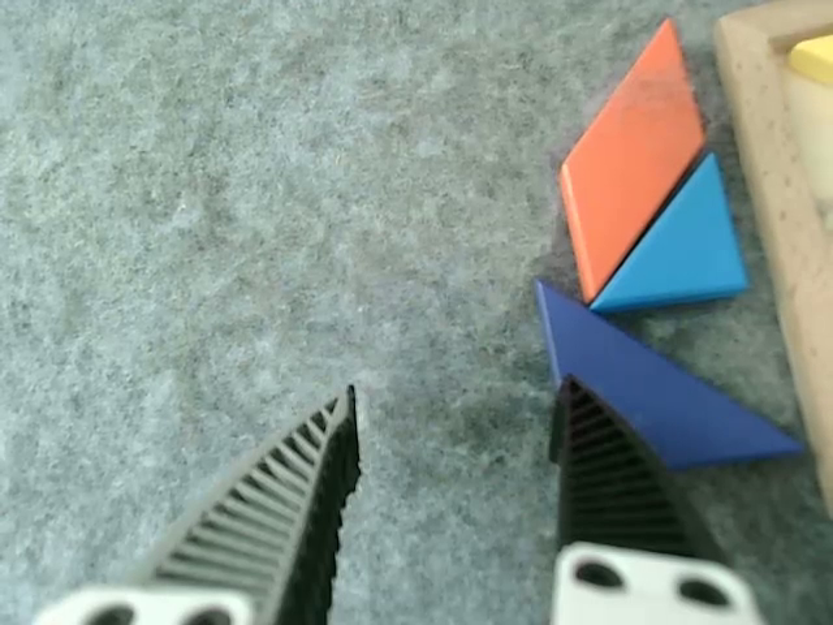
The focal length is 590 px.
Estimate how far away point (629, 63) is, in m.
0.16
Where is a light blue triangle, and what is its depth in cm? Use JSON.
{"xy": [683, 249], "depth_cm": 13.6}
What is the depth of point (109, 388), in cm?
17.6
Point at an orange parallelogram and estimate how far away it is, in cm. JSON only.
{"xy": [634, 156], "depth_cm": 14.5}
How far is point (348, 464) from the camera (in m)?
0.12
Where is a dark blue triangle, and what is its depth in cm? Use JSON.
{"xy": [657, 397], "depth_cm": 13.0}
